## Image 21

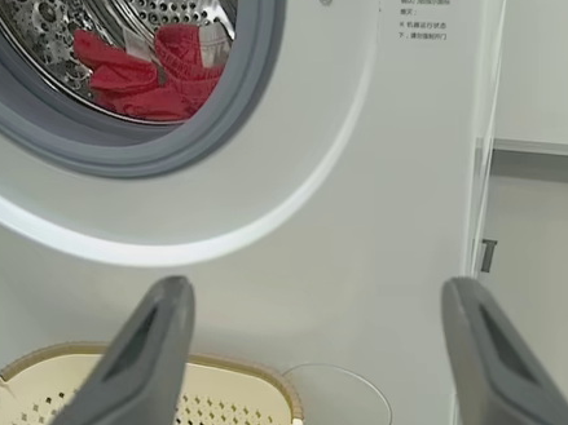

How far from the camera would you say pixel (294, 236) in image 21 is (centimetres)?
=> 48.4
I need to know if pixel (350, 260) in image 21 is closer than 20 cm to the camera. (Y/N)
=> N
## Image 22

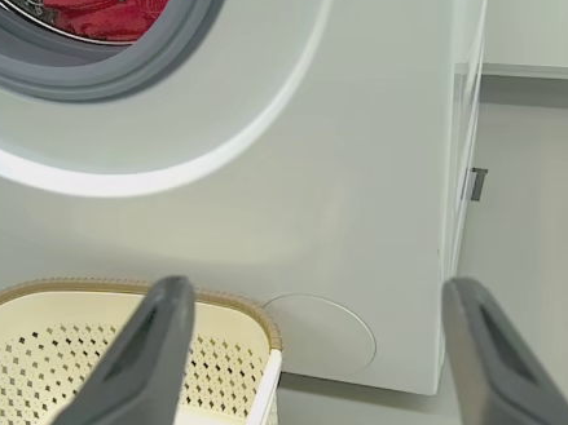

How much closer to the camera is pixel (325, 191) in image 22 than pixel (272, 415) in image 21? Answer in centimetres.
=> 7.8
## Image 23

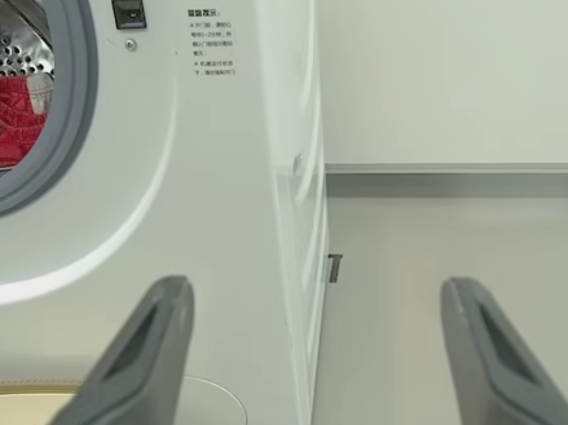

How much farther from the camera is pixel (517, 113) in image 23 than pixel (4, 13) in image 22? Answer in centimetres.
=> 51.3
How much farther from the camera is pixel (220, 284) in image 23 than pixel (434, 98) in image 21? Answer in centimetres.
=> 13.5
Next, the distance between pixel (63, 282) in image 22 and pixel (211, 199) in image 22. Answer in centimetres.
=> 17.1
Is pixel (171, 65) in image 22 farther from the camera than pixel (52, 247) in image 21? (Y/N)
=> N
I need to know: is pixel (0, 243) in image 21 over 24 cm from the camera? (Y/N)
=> Y
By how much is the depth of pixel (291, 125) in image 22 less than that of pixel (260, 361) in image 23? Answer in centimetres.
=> 13.4
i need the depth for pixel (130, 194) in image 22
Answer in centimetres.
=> 51.6
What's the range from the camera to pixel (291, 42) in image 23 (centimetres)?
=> 58.6
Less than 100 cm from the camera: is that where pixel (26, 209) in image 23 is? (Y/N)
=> Y
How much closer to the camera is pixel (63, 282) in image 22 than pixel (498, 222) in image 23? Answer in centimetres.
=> 53.6
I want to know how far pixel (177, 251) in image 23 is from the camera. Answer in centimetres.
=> 52.5
